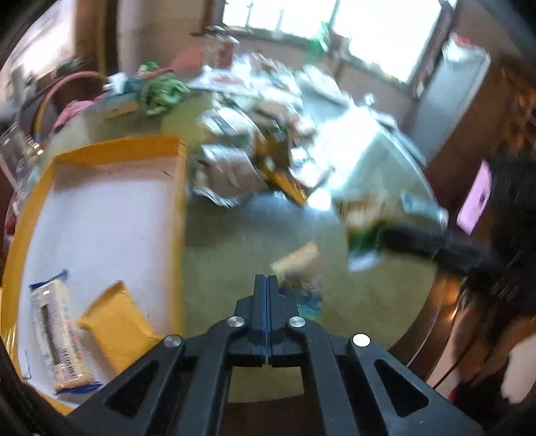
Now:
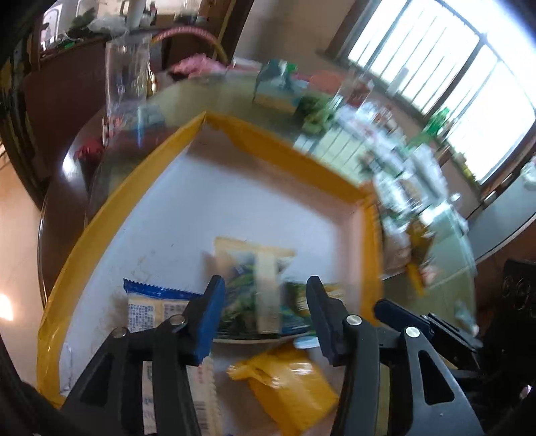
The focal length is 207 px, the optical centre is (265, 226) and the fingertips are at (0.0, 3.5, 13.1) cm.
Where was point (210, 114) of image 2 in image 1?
[56, 157]
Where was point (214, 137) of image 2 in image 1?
[66, 169]
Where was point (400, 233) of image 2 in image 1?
[236, 153]
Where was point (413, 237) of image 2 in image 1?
[261, 148]
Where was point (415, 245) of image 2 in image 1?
[267, 154]
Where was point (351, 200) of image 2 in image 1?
[173, 151]
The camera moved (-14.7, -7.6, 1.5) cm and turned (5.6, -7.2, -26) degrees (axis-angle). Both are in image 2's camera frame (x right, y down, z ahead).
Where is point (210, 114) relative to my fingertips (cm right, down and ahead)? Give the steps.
Same point in image 1: (56, 157)
Lens distortion: too large to triangulate
Depth by eye ≈ 19.8 cm
Right of the camera ≈ -6.1 cm
Down from the camera ≈ -12.4 cm
From the fingertips = (right, down, depth) - fingertips = (-6.1, -12.4, 19.8) - (0.0, 3.5, 13.1) = (-6.1, -15.9, 6.7) cm
If I closed now, would that point be between the fingertips? no
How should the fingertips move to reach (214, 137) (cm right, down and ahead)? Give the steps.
Same point in image 1: (66, 169)
Lens distortion: too large to triangulate
Depth by eye ≈ 21.1 cm
Right of the camera ≈ -5.7 cm
Down from the camera ≈ -10.0 cm
From the fingertips = (right, down, depth) - fingertips = (-5.7, -10.0, 21.1) - (0.0, 3.5, 13.1) = (-5.7, -13.5, 8.0) cm
If I closed now, would that point be between the fingertips? no
